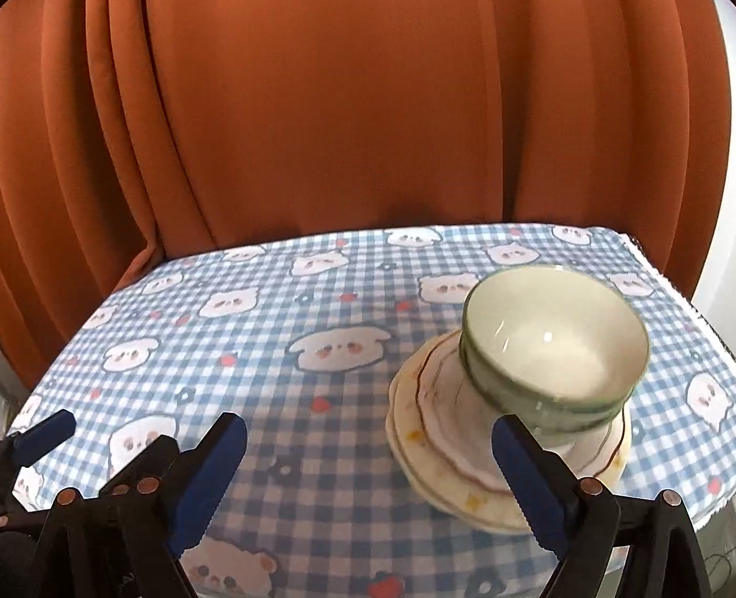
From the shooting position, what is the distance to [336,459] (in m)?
0.237

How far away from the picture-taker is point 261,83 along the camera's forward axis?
42.9cm

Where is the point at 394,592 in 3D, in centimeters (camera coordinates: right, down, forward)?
(1.7, 18.6, 14.3)

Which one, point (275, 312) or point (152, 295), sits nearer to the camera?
point (275, 312)

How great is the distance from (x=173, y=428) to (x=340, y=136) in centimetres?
48.9

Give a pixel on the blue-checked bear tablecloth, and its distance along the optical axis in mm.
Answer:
(265, 367), 334 mm

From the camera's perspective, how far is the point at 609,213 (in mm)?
558

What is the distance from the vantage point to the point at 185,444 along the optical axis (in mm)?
251

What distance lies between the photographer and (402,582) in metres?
0.149

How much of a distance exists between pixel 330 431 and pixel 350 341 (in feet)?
0.390

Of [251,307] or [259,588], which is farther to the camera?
[251,307]

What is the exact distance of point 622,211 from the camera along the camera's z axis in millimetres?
539

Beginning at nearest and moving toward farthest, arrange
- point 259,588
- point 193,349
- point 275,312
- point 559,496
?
1. point 559,496
2. point 259,588
3. point 193,349
4. point 275,312

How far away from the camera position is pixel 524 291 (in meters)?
0.210

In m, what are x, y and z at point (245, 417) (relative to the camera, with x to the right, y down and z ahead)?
(-0.117, 0.111, 0.279)

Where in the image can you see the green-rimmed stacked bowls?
[555, 357]

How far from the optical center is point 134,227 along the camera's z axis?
0.618 metres

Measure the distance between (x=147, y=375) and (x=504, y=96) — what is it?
2.284 ft

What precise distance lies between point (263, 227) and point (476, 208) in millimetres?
410
